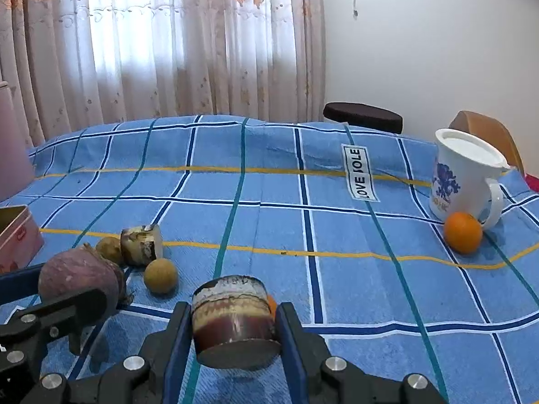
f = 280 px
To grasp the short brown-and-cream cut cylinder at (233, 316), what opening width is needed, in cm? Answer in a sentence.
The short brown-and-cream cut cylinder at (233, 316) has a width of 3.2 centimeters.
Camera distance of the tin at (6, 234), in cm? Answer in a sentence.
Along the camera's viewing axis, the tin at (6, 234) is 20.8 centimeters out.
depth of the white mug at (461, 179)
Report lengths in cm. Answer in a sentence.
From the viewpoint of this photo, the white mug at (461, 179) is 22.2 centimeters away.
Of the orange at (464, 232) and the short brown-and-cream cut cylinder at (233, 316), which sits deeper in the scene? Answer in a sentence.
Comparing the short brown-and-cream cut cylinder at (233, 316) and the orange at (464, 232), the more distant object is the orange.
